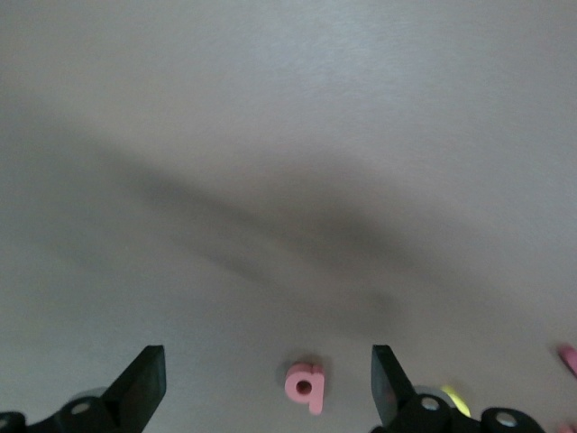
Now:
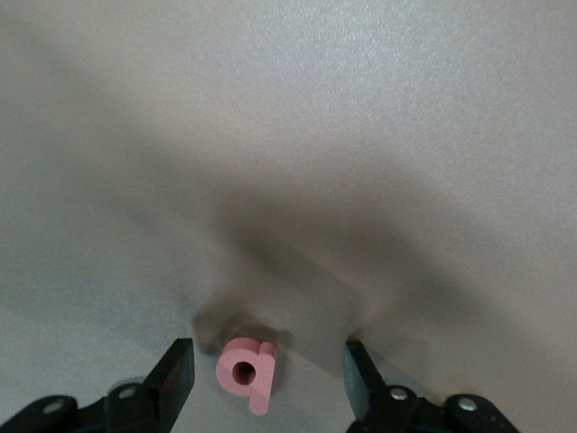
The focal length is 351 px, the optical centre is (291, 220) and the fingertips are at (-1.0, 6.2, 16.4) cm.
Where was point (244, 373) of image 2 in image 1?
[304, 387]
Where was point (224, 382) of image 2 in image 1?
[291, 395]
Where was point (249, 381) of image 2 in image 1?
[307, 392]
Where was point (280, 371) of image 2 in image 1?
[328, 382]
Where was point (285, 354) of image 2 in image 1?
[330, 371]
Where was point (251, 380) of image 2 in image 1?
[309, 392]
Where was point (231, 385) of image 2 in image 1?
[296, 397]
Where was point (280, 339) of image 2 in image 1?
[325, 361]
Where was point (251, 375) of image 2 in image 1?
[309, 389]
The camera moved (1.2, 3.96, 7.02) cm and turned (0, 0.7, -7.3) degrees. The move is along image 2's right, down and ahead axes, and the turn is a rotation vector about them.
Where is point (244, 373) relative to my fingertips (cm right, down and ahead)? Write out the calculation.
Match in image 1: (304, 387)
Lens distortion: small
With the camera's turn undone = (304, 387) rotated by (0, -0.7, 7.3) degrees = (278, 387)
Disparity in x = 278 - 244 = 34 px
Pixels from centre = 278 - 291 = -13 px
Depth = (focal length × move right - pixels from centre × move ahead) / disparity = (351 × 1.2 - (-13) × 7.02) / 34 = (421.2 - (-91.26)) / 34 = 512.46 / 34 = 15.1 cm
Right of the camera = (x - centre x) × depth / focal length = (244 - 291) × 15.1 / 351 = -2.0 cm
Down from the camera = (y - centre y) × depth / focal length = (373 - 220) × 15.1 / 351 = 6.6 cm
From the fingertips = (right, down, depth) - fingertips = (-2.0, 6.6, 15.1) - (-1.0, 6.2, 16.4) = (-1.0, 0.4, -1.3) cm
Between the fingers? yes
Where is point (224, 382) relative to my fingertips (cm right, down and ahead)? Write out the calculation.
Match in image 1: (291, 395)
Lens distortion: small
With the camera's turn undone = (291, 395) rotated by (0, -0.7, 7.3) degrees = (264, 393)
Disparity in x = 264 - 224 = 40 px
Pixels from centre = 264 - 291 = -27 px
Depth = (focal length × move right - pixels from centre × move ahead) / disparity = (351 × 1.2 - (-27) × 7.02) / 40 = (421.2 - (-189.54)) / 40 = 610.74 / 40 = 15.3 cm
Right of the camera ≈ -3.0 cm
Down from the camera ≈ 7.2 cm
From the fingertips = (right, down, depth) - fingertips = (-3.0, 7.2, 15.3) - (-1.0, 6.2, 16.4) = (-2.0, 1.0, -1.1) cm
Between the fingers? yes
